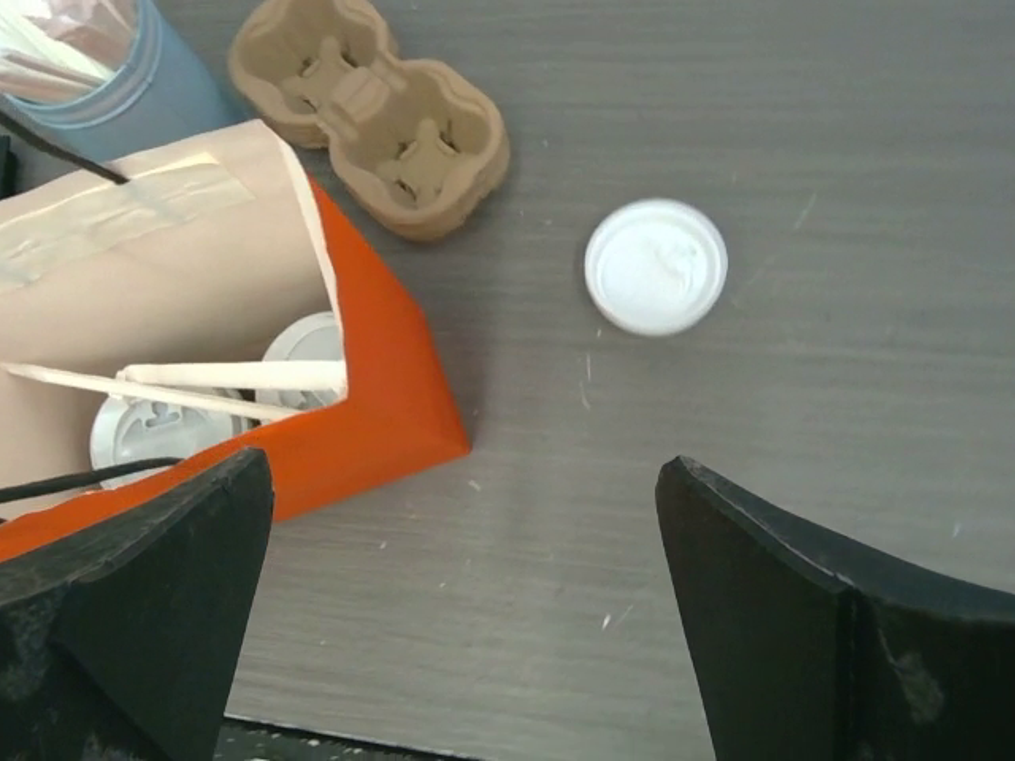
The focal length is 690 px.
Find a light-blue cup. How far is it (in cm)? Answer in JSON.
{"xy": [160, 102], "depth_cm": 43.5}
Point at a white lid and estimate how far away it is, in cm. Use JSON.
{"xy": [655, 262], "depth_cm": 46.5}
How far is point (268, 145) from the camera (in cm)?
25.6
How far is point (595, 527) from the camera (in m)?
0.46
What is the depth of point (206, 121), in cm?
48.0
